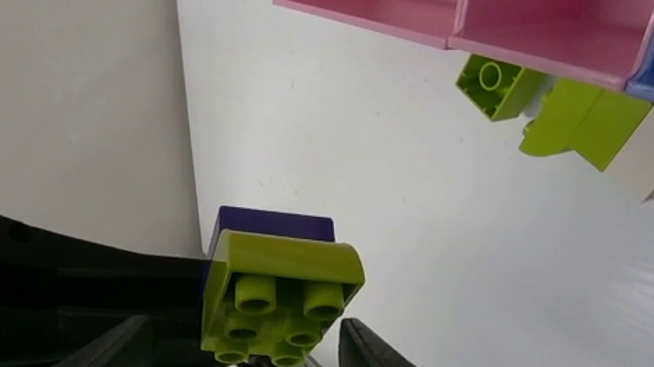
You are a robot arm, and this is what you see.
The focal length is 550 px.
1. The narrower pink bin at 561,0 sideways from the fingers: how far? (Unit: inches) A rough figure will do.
I'd say 5in to the right.
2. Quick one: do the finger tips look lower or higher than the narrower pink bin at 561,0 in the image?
The finger tips are lower in the image.
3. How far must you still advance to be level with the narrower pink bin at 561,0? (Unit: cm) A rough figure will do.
15cm more.
